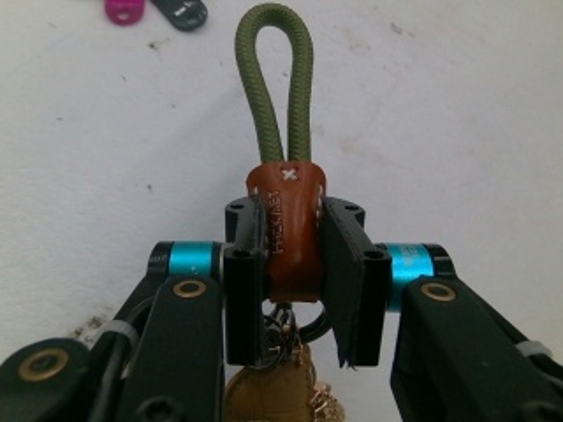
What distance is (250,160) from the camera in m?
0.181

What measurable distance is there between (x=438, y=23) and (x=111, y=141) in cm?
21.0

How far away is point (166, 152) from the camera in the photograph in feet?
0.577

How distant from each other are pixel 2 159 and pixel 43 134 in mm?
20

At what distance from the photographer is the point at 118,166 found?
0.555 feet

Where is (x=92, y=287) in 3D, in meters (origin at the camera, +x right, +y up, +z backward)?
(-0.075, -0.030, -0.145)

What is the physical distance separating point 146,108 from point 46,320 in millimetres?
107

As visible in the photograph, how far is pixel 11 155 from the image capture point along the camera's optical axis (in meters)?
0.163

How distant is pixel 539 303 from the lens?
0.569 feet

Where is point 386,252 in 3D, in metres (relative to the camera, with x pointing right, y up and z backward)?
(0.021, -0.008, -0.080)

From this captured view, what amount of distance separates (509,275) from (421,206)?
0.156 feet

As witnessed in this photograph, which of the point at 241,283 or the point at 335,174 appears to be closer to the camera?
the point at 241,283

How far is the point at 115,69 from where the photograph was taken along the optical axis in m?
0.192

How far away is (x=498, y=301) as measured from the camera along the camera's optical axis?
0.171 metres

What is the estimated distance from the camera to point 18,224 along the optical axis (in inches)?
5.94

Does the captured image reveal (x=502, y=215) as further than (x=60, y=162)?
Yes

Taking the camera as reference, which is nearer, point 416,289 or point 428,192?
point 416,289

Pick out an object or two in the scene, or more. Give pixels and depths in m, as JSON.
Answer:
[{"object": "keychain", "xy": [285, 231], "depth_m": 0.102}]
